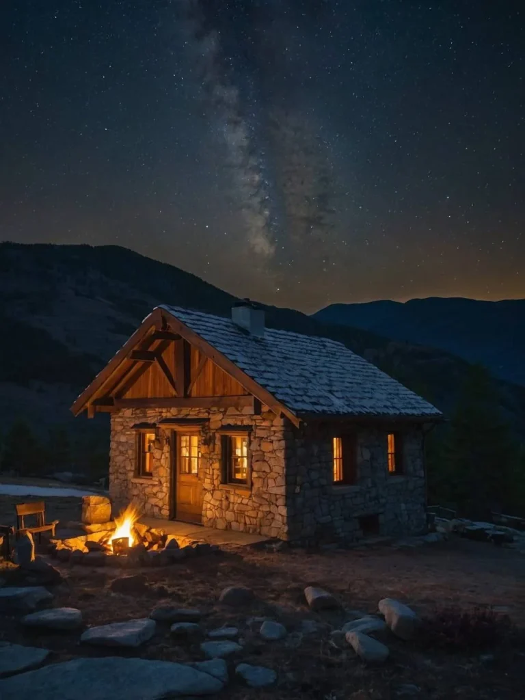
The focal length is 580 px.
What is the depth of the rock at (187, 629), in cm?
614.1
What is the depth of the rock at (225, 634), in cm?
620.7
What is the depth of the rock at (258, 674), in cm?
517.2
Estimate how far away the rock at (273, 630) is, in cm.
627.3
